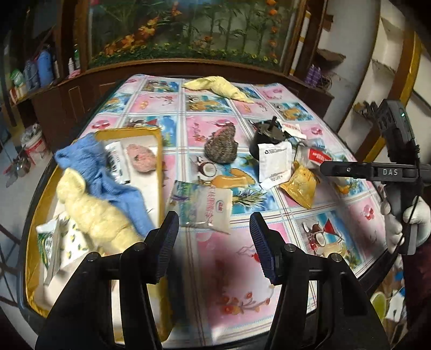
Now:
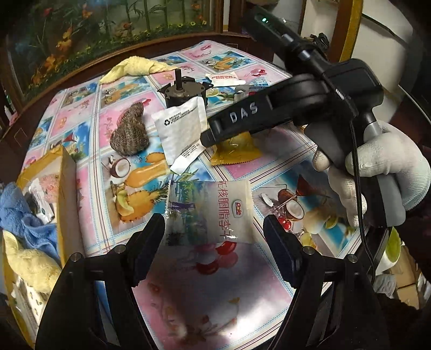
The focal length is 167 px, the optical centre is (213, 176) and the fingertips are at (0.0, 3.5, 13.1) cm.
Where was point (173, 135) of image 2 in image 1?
[268, 162]
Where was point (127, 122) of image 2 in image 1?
[228, 138]
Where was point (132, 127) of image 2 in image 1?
[232, 144]
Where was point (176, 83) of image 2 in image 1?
[269, 125]
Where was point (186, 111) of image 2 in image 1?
[279, 149]
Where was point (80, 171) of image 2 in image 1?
[166, 156]
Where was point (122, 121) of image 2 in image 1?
[222, 135]
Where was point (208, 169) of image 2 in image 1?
[274, 194]
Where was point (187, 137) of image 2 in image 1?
[276, 167]
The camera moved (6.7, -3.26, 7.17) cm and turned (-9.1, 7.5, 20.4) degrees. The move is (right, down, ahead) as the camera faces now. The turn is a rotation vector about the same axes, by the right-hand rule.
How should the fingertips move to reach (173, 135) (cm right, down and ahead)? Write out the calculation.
In image 1: (268, 162)
Lens distortion: small
With the camera's turn undone = (268, 162) rotated by (9.1, -7.5, -20.4) degrees = (234, 121)
Disparity in x = 234 - 173 = 61 px
Pixels from centre = 234 - 213 = 21 px
Depth = (focal length * move right - pixels from centre * move ahead) / disparity = (167 * 6.7 - 21 * 7.17) / 61 = (1118.9 - 150.57) / 61 = 968.33 / 61 = 15.9 cm
Right of the camera = (x - centre x) * depth / focal length = (173 - 213) * 15.9 / 167 = -3.8 cm
Down from the camera = (y - centre y) * depth / focal length = (135 - 176) * 15.9 / 167 = -3.9 cm
Offset = (right, down, depth) - fingertips = (-3.8, -3.9, 15.9) - (0.0, 3.5, 13.1) = (-3.8, -7.4, 2.8) cm
Between the fingers? no
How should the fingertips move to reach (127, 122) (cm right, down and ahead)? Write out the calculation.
In image 1: (228, 138)
Lens distortion: too large to triangulate
Depth ~ 17.7 cm
Right of the camera ~ -10.6 cm
Down from the camera ~ -6.6 cm
Offset = (right, down, depth) - fingertips = (-10.6, -6.6, 17.7) - (0.0, 3.5, 13.1) = (-10.6, -10.1, 4.6) cm
Between the fingers? no
